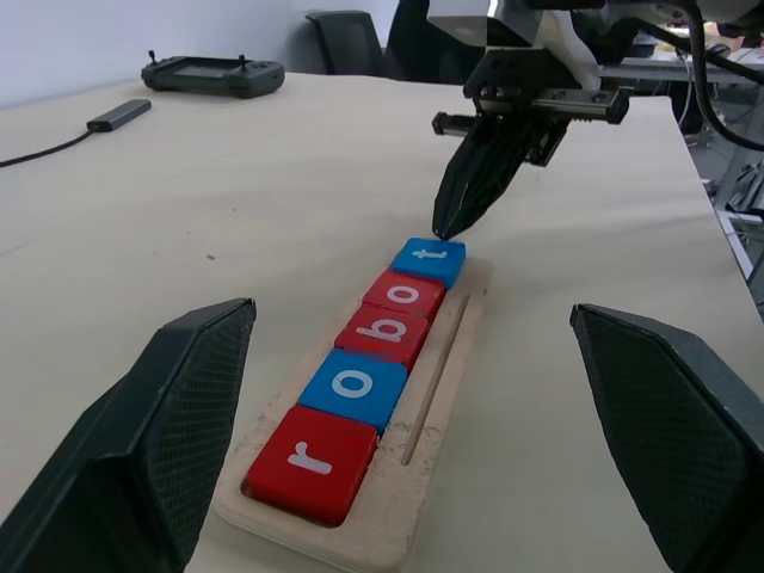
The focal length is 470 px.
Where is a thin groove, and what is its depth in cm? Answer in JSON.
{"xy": [436, 376], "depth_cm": 17.0}
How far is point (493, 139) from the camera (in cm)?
23.9
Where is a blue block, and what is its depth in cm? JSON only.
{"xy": [353, 387], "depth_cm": 15.7}
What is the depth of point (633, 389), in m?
0.079
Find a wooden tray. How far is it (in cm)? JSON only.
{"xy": [373, 542], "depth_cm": 11.9}
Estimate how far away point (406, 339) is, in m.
0.180
